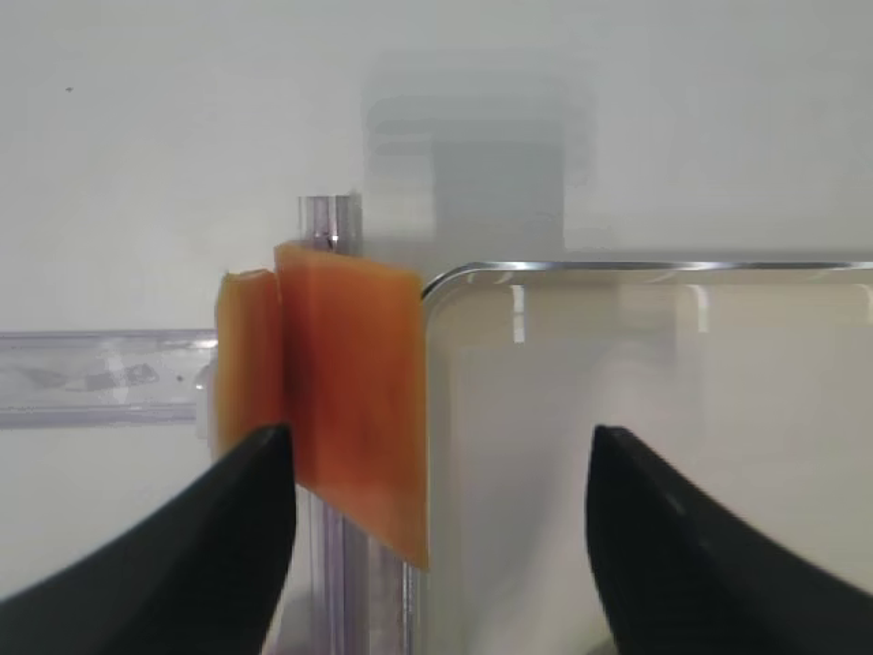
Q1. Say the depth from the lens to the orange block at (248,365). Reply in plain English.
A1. Estimated at 175 millimetres.

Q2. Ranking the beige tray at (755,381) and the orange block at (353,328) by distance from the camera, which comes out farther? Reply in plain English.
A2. Looks like the beige tray.

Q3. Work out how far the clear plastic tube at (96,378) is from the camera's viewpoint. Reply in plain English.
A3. It's 253 millimetres away.

